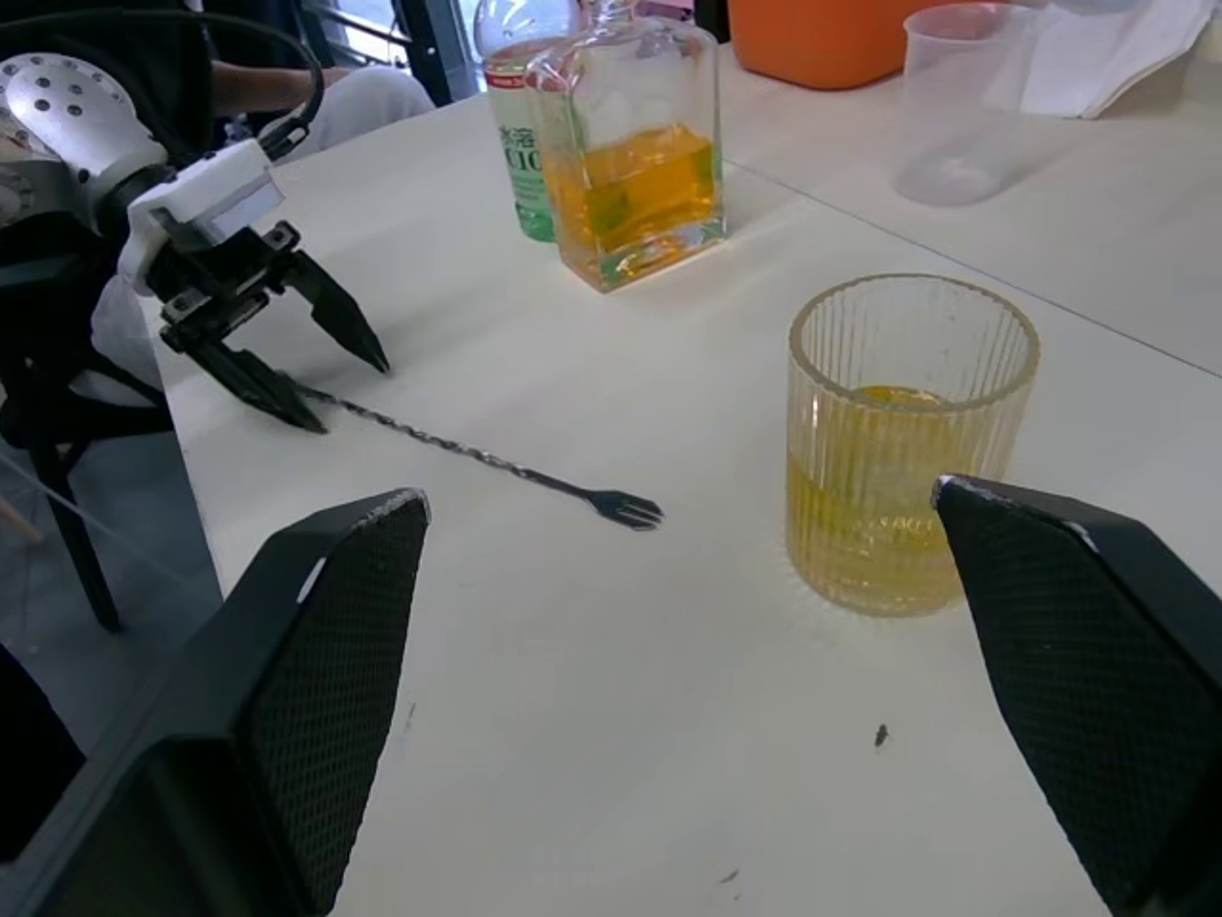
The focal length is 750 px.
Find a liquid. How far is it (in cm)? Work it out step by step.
Location: (642, 205)
Edge pixels: (560, 230), (719, 181)
Apparent size = sqrt((719 - 560)^2 + (230 - 181)^2) = 166 px
Real size ≈ 9.5 cm
Distance from the camera = focal length * real size / apparent size = 750 * 9.5 / 166 = 42.9 cm
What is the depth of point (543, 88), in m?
0.392
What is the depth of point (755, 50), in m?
0.628
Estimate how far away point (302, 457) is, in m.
0.359
